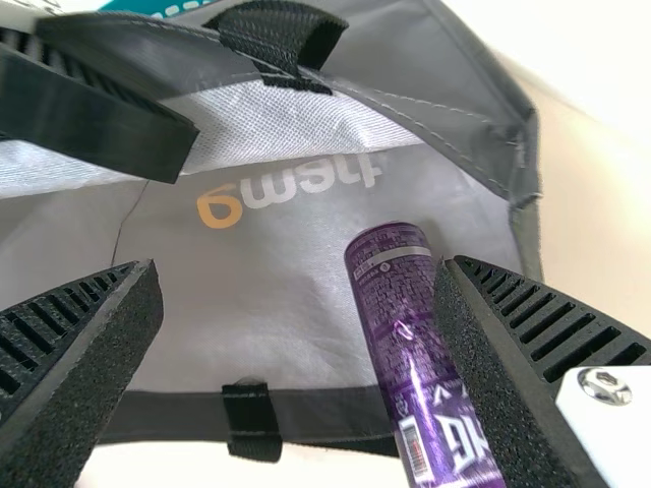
The spot at column 39, row 318 lies at roughly 0.084 meters from the camera.
The image puts the spot at column 602, row 67 at a depth of 0.319 meters.
The scene depth at the spot at column 225, row 375 is 0.258 meters.
Along the camera's viewing axis, the spot at column 362, row 278 is 0.244 meters out.
